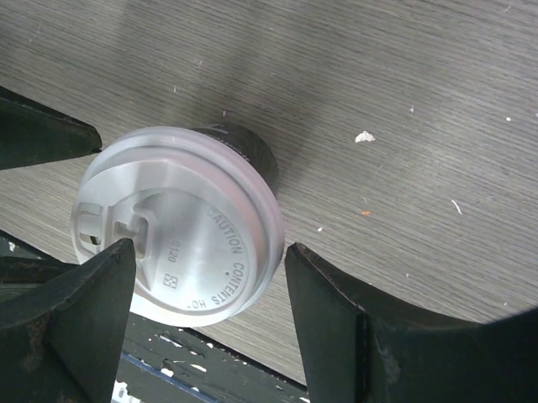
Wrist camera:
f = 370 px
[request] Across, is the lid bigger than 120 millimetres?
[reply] No
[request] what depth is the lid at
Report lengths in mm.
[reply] ~130 millimetres
